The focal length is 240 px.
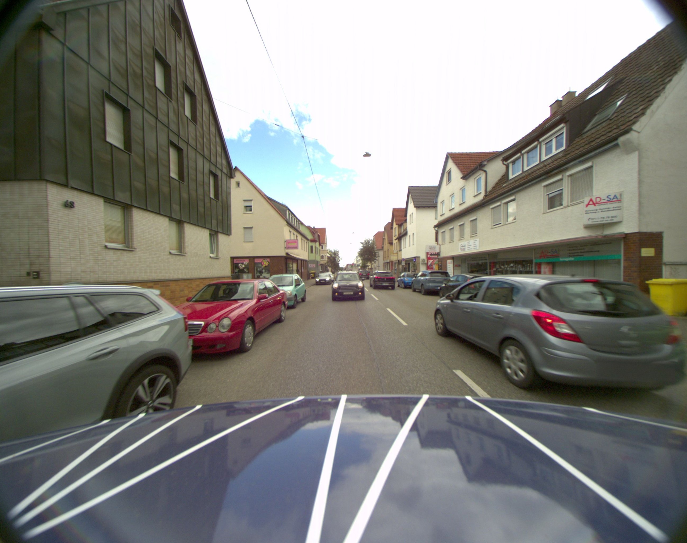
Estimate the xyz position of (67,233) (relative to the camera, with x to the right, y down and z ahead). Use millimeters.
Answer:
(-6353, -868, 5619)

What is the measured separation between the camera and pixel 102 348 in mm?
2047

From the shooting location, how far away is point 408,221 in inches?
1406

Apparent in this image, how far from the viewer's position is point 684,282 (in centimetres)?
700

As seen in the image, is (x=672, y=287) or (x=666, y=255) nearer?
(x=672, y=287)

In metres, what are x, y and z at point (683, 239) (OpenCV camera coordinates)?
(10.75, -1.02, 7.59)

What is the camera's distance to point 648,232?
7.61 metres

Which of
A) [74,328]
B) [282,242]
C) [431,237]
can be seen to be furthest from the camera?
[431,237]

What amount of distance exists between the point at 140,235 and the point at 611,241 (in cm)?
1581

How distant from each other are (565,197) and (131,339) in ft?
47.3

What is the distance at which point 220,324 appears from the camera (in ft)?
16.2

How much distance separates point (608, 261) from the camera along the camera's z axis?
8581 millimetres

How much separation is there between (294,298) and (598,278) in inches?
477

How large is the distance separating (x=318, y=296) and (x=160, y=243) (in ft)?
31.3

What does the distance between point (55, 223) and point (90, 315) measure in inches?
216

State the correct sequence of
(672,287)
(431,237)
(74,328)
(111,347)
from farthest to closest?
(431,237) > (672,287) > (111,347) > (74,328)

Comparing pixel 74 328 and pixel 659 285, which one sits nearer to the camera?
pixel 74 328

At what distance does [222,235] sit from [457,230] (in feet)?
58.6

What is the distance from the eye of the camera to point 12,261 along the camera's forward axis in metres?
5.19

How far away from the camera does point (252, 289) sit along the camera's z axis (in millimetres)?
5964

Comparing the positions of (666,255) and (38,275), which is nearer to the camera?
(38,275)

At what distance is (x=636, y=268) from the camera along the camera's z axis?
7754mm

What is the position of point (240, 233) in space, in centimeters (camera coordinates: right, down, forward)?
(-1047, -388, 2483)
